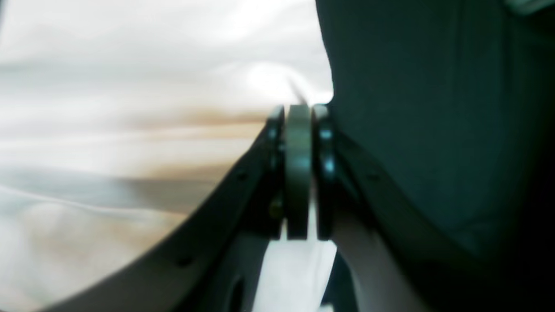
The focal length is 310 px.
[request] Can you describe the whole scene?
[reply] The photo is out of focus and taken from close up. A dark gripper with spread-out arms reaches up from the bottom, over soft white and cream material that looks like fabric. The right side is mostly a very dark green surface.
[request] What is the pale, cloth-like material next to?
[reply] It is next to a dark green area on its right.
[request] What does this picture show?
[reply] It is a blurry close-up of a dark gripper in front of white, cloth-like material, with a dark green area on the right.
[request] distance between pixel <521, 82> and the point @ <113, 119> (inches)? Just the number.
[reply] 11.8
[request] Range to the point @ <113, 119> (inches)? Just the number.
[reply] 7.8
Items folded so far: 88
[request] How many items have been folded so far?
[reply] So far, 88 items have been folded.
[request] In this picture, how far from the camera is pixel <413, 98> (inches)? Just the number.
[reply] 8.7
